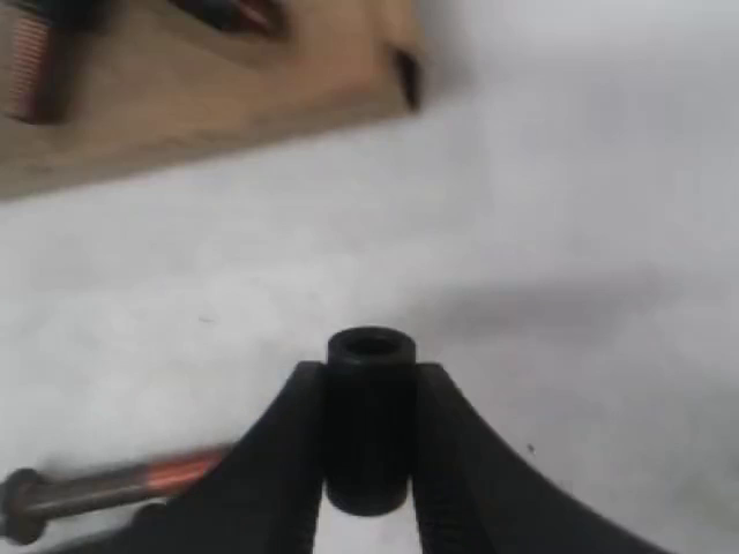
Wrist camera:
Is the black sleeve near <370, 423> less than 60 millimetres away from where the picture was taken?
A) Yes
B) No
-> B
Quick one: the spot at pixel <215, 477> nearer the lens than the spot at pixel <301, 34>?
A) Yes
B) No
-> A
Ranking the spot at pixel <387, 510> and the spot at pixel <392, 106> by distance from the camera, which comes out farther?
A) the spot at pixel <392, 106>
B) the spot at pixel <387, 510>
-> A
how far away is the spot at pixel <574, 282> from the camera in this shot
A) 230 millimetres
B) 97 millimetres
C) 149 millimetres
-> C
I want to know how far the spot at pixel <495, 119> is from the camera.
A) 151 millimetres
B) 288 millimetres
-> A
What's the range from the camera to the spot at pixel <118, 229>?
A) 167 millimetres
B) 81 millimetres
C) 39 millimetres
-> A
